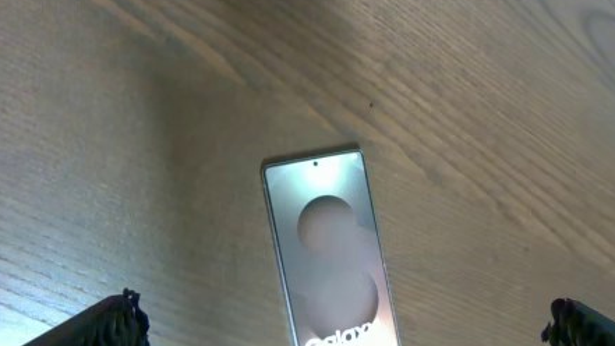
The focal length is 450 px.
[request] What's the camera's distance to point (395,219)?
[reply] Around 36 cm.
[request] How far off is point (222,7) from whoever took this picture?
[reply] It's about 32 cm away.
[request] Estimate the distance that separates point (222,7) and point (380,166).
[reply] Looks like 16 cm.
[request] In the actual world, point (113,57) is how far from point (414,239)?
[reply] ~25 cm
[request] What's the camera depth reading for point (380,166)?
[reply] I'd estimate 36 cm.
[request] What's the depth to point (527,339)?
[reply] 39 cm from the camera.
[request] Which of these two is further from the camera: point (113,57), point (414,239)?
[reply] Point (414,239) is farther.
